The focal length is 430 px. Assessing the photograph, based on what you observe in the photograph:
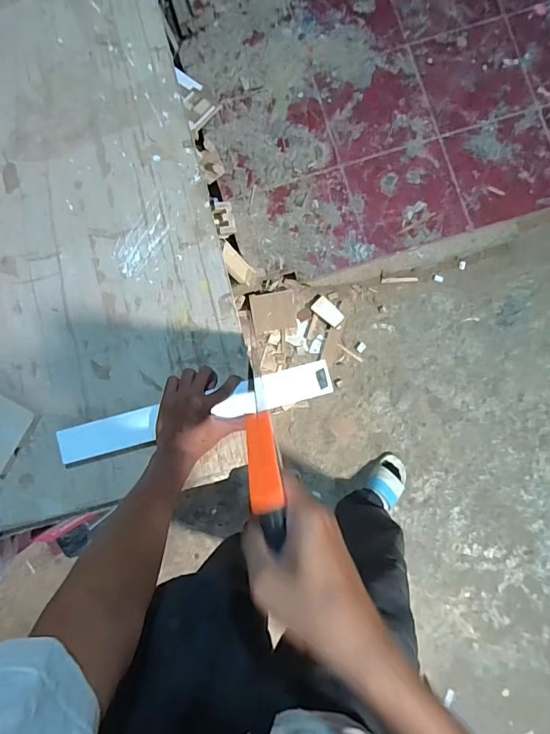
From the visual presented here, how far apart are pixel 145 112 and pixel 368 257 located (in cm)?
72.7

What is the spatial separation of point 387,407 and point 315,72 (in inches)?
39.72

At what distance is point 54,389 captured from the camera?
0.619m

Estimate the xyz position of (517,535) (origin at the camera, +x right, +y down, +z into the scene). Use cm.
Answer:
(70.8, 49.1, 124.3)

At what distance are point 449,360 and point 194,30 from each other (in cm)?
127.5

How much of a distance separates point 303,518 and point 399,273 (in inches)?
42.68

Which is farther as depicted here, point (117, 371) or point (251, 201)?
point (251, 201)

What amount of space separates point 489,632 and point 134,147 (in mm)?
1494

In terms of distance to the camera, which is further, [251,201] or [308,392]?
[251,201]

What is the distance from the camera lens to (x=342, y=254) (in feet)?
3.973

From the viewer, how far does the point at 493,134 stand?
1211mm

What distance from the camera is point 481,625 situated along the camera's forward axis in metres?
1.227

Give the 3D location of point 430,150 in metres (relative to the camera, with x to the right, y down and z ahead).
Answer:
(0.444, -0.618, 1.214)

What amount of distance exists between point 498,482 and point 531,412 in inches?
9.09

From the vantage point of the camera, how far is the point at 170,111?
65.1 centimetres

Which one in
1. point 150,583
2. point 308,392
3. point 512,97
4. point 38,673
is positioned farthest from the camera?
point 512,97

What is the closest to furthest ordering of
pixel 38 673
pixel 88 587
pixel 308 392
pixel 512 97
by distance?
pixel 38 673
pixel 88 587
pixel 308 392
pixel 512 97

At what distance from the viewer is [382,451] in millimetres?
1281

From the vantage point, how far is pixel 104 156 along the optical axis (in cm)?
64.7

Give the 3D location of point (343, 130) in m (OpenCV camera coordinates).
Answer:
(0.199, -0.684, 1.231)

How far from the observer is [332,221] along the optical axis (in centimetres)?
122.0

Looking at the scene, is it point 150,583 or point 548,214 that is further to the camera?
point 548,214

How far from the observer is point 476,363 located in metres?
1.282
